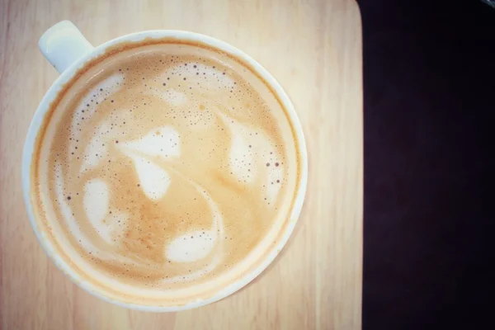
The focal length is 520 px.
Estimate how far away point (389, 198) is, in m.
0.22
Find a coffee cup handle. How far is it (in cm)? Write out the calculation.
Position in the image: (63, 44)
Endpoints: (40, 49), (88, 41)
Apparent span = √((88 − 40)² + (49 − 41)²) = 49 px
Actual span ≈ 1.7 cm
Distance = focal length × actual span / apparent span = 520 × 1.7 / 49 = 18.0 cm
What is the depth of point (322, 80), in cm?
20.7
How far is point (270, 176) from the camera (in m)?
0.20
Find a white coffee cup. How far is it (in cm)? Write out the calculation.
Position in the image: (67, 65)
Endpoints: (40, 45), (272, 261)
Apparent span = √((272 − 40)² + (261 − 45)²) = 317 px
Actual span ≈ 11.4 cm
Distance = focal length × actual span / apparent span = 520 × 11.4 / 317 = 18.7 cm
